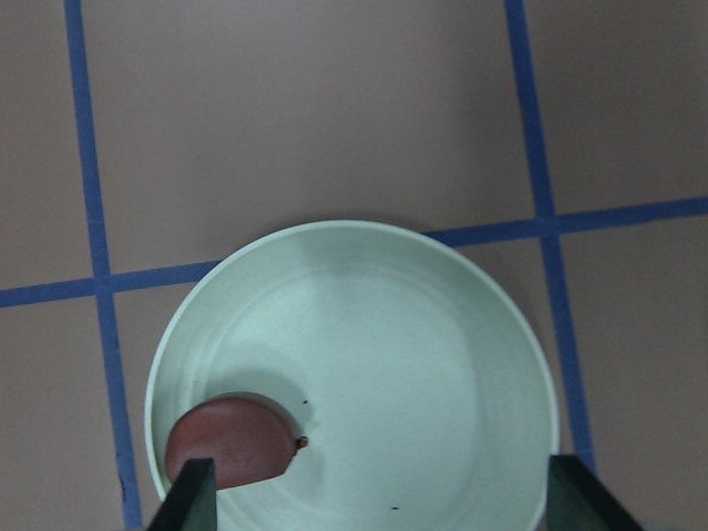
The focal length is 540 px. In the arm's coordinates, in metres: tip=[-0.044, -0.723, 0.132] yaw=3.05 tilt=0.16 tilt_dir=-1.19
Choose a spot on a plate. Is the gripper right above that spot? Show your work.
Plate: at (406, 365)
Where the gripper would land: (376, 393)
Error right in the picture ≈ 0.016 m
Error up in the picture ≈ 0.015 m
Picture right, in the arm's axes = (cos(yaw), sin(yaw)) = (cos(3.05), sin(3.05)) = (-0.996, 0.091)
Picture up, in the arm's axes = (-sin(yaw), cos(yaw)) = (-0.091, -0.996)
Move = error right · picture right + error up · picture up = 0.016 · (-0.996, 0.091) + 0.015 · (-0.091, -0.996) = (-0.017, -0.013) m
New position = tip + move = (-0.044, -0.723) + (-0.017, -0.013) = (-0.061, -0.736) m
Length of the move = √((-0.017)² + (-0.013)²) = 0.021 m
Lined up (within 0.02 m)? 0.021 ≥ 0.02, so no
